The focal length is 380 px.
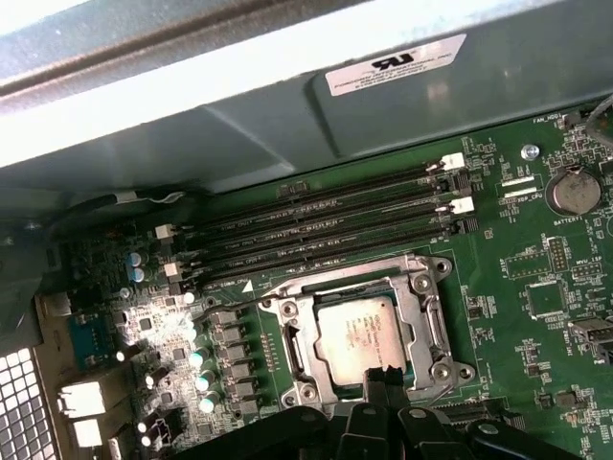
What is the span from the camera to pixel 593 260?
180 millimetres

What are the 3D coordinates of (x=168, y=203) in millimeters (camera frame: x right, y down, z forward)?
(-73, -18, 204)

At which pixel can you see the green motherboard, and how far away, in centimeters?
(517, 249), 18.5 centimeters

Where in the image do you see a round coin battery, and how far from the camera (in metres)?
(573,190), 0.175 metres

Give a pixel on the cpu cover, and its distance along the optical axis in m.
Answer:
[427,317], 0.188 m

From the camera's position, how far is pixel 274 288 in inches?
8.10

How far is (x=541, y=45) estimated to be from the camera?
93 millimetres

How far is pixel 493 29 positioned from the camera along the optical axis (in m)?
0.077

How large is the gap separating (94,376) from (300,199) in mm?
145

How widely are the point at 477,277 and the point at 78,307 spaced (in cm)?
21.0

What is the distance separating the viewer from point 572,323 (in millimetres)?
181

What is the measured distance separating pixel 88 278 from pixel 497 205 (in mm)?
230

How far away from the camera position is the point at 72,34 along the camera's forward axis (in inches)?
2.12

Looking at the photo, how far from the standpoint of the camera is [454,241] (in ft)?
0.623

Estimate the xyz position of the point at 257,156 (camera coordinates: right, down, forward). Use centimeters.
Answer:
(-1.9, -3.2, 15.1)

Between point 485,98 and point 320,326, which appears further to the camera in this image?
point 320,326

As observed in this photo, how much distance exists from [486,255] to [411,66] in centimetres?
13.0

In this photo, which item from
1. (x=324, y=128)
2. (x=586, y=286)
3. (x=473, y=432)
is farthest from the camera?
(x=586, y=286)

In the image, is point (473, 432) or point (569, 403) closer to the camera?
point (473, 432)

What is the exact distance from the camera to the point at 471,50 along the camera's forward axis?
0.085 meters
